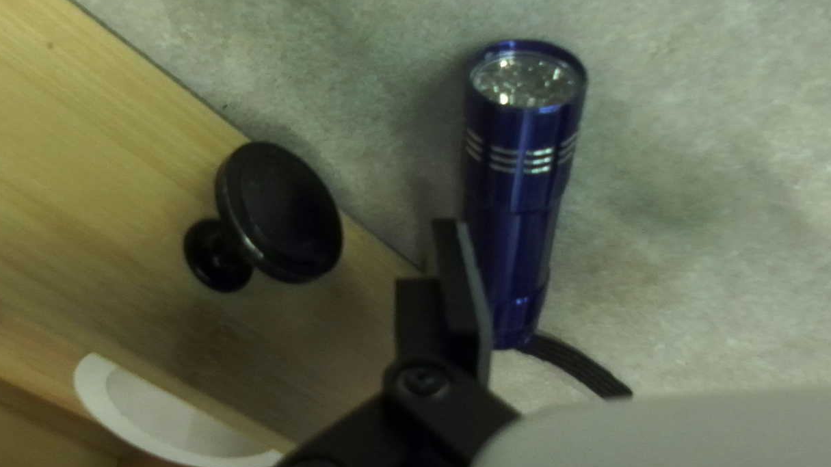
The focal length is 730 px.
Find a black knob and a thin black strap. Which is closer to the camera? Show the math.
Black knob: pixel (275, 231), depth ~ 13.8 cm
Thin black strap: pixel (549, 349), depth ~ 23.9 cm
Comparison: 13.8 < 23.9
Closer to the camera: black knob
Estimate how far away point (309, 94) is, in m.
0.178
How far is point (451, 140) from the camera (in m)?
0.184
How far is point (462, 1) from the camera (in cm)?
15.5
